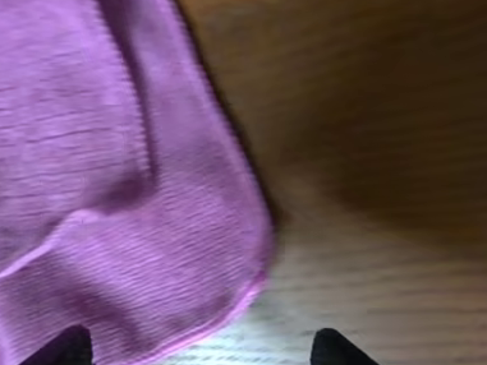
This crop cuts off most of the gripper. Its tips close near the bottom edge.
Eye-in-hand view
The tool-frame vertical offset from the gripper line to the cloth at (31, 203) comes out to 2 mm up.
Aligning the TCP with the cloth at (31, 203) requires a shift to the left.
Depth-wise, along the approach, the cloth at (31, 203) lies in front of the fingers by 85 mm.
